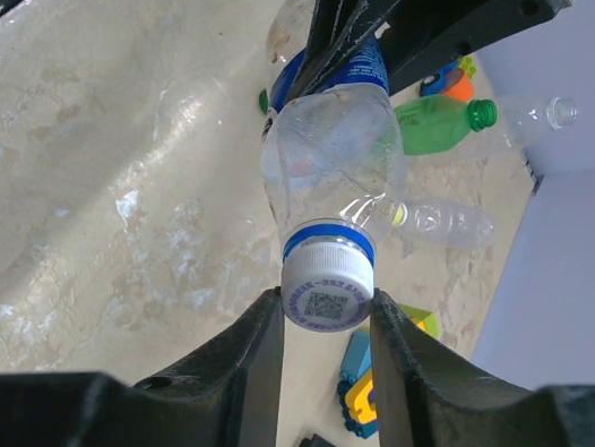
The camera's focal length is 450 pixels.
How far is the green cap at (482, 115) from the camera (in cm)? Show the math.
Actual span ≈ 2.8 cm
Edges: (467, 115), (497, 115)
Span in the image = 497 - 467 = 30 px
Depth = focal length * actual span / span in the image = 450 * 2.8 / 30 = 42.0 cm
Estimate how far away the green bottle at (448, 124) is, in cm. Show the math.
Actual span ≈ 5.5 cm
Edges: (442, 95), (454, 147)
Span in the image = sqrt((454 - 442)^2 + (147 - 95)^2) = 53 px
Depth = focal length * actual span / span in the image = 450 * 5.5 / 53 = 46.7 cm
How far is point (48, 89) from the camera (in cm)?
31.5
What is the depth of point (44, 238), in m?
0.316
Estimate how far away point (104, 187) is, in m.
0.342
